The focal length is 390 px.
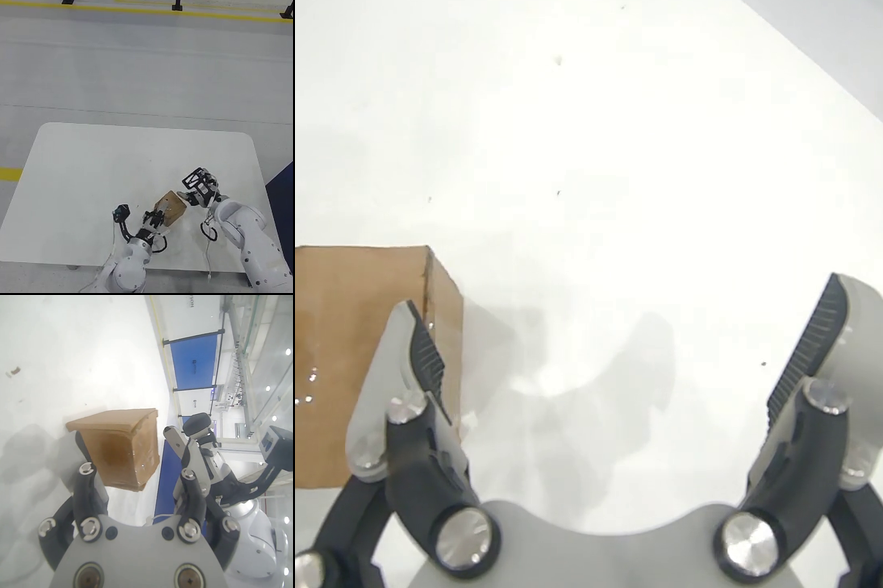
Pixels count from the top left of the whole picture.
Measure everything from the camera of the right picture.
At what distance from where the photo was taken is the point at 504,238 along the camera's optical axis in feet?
0.780

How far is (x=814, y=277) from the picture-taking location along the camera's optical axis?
0.275 m

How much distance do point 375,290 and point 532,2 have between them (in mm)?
274

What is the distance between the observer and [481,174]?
24.4 cm

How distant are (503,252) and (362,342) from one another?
120 mm

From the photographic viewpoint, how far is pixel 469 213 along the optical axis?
23.7 cm

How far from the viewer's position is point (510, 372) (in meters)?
0.221

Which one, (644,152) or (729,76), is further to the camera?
(729,76)

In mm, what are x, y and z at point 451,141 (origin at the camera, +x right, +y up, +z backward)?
(-85, 99, -245)

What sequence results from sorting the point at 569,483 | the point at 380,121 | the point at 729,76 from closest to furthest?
the point at 569,483
the point at 380,121
the point at 729,76

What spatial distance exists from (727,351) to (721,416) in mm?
41

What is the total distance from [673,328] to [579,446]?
92 millimetres

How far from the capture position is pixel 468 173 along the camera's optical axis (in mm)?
243

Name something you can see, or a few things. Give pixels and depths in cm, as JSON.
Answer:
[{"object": "white table", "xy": [639, 114], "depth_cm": 27.8}, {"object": "carton", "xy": [299, 356], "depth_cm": 12.1}]

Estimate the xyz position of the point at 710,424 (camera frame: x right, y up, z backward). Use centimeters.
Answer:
(7.8, -7.9, -23.6)

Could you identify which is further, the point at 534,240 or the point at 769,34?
the point at 769,34

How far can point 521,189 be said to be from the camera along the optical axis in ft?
0.810

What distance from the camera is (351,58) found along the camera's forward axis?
245mm
